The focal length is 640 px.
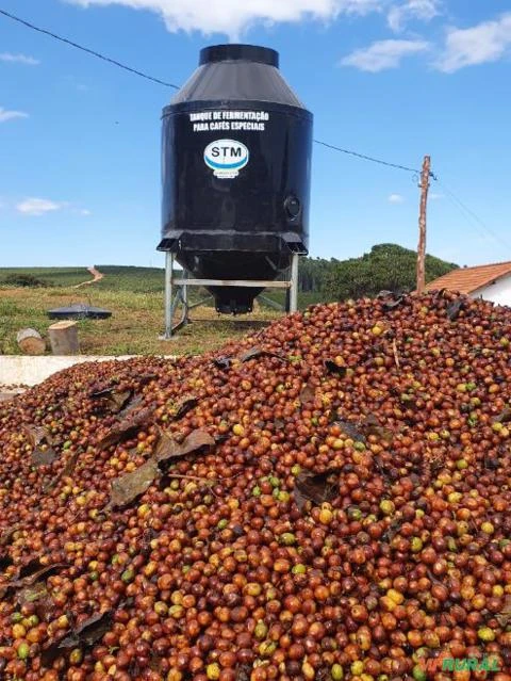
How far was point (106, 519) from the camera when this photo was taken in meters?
4.24

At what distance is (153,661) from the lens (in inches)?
126

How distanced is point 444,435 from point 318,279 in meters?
54.4

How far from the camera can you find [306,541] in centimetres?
356

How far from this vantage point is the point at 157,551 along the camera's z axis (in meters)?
3.71

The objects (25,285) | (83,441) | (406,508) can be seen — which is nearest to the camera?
(406,508)

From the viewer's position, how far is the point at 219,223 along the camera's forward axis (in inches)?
547

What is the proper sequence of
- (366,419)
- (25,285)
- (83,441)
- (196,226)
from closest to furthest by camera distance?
(366,419), (83,441), (196,226), (25,285)

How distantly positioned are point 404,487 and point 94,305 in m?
22.0

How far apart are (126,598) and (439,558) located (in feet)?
5.68

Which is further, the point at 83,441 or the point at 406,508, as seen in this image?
the point at 83,441

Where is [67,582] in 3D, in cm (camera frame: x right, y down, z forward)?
(-110, 142, 377)

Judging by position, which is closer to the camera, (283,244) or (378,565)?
(378,565)

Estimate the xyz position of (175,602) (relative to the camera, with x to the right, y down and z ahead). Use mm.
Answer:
(-422, 1376, 3385)

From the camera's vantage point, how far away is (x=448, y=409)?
4.84 metres

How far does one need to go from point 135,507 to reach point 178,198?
10843 millimetres

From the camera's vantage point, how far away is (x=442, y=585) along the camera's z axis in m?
3.24

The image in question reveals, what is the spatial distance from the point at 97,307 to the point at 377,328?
59.2ft

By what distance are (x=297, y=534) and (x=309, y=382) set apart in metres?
1.71

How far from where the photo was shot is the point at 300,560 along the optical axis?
3.45 m

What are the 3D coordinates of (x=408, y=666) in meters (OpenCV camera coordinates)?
(0.70, 1.50, 2.96)

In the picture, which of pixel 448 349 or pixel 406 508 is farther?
pixel 448 349

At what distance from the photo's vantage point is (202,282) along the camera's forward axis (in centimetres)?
1466
